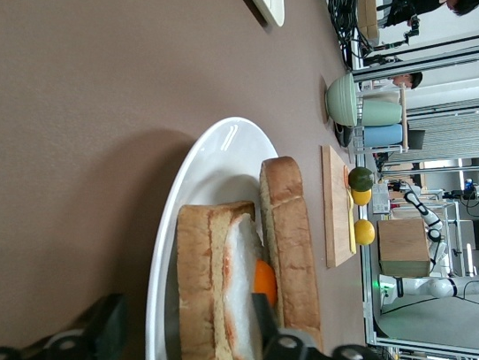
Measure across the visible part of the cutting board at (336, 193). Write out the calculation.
Real size ~ 24.0 cm
Opposite edges: (334, 151), (340, 264)
Size in pixels = sqrt((340 - 334)**2 + (264 - 151)**2) = 113 px
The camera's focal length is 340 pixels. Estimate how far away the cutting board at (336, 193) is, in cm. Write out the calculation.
Distance from the camera = focal length * real size / size in pixels = 340 * 24.0 / 113 = 72.2 cm
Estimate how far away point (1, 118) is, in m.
0.12
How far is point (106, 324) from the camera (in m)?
0.13
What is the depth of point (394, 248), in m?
2.68
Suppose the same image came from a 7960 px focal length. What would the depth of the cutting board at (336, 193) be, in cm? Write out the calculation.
Distance from the camera = focal length * real size / size in pixels = 7960 * 24.0 / 113 = 1690.6 cm
